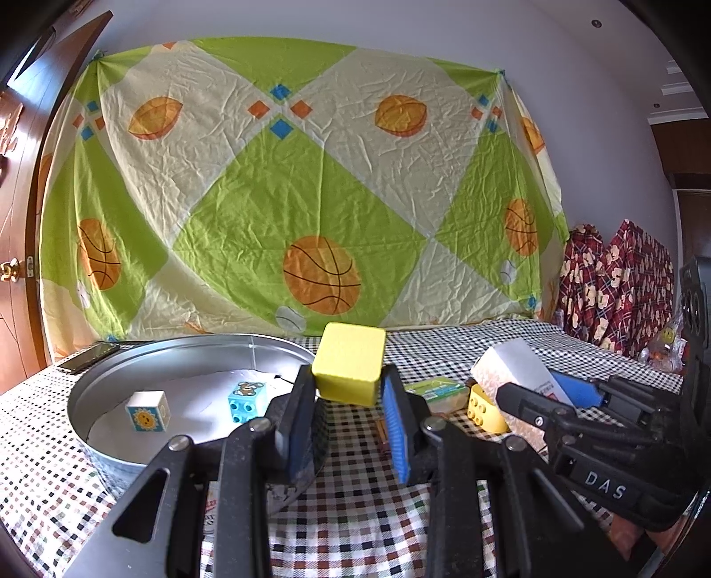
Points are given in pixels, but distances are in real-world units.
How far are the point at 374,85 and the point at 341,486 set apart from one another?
2.355ft

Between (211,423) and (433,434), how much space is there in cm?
24.6

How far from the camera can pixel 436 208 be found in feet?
1.832

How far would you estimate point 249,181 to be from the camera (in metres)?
0.462

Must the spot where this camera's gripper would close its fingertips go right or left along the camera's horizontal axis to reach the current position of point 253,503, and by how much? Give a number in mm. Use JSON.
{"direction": "left", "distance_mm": 21}

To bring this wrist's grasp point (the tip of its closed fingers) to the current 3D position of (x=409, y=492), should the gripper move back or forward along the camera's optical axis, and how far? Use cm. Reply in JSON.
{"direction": "forward", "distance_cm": 3.3}

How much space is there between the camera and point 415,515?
5.46 inches

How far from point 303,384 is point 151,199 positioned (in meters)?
0.556

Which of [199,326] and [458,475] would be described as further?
[199,326]

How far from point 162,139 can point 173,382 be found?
1.597ft

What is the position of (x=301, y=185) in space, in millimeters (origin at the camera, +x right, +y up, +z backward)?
(-90, 230, -487)

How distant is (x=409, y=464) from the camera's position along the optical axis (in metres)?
0.067

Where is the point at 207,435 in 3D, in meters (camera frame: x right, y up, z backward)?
(-0.134, -0.126, -0.214)

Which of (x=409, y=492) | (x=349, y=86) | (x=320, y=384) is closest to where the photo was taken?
(x=320, y=384)

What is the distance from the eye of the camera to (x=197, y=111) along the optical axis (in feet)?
1.317

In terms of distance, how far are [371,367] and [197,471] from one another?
0.078 m

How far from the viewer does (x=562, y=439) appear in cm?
7.9

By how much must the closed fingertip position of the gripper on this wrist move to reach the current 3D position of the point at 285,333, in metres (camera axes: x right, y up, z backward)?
(-0.130, -0.027, -0.432)

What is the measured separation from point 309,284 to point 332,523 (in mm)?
437

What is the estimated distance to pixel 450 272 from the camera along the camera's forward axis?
23.30 inches

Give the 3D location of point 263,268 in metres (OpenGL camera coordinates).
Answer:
(-0.161, 0.068, -0.501)

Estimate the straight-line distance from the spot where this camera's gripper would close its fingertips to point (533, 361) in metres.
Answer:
0.129

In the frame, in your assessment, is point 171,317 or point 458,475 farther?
point 171,317

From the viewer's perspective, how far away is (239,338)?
0.349 metres

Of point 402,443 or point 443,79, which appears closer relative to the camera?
point 402,443

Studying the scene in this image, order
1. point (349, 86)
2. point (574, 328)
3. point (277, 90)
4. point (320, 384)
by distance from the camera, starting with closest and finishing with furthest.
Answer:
point (320, 384) → point (277, 90) → point (349, 86) → point (574, 328)

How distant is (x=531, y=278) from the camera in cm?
62.8
